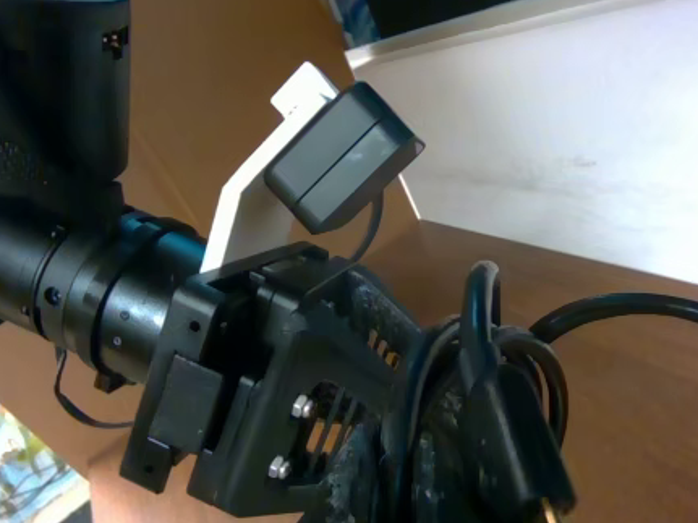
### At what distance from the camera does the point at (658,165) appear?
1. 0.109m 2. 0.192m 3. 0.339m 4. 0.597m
4

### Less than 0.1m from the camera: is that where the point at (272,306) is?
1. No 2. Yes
1

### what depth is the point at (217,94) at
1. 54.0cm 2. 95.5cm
2

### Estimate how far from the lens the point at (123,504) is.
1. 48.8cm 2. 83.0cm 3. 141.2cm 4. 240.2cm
2

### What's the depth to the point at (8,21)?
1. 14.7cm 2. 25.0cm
1

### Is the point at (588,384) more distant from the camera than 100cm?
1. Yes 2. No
2

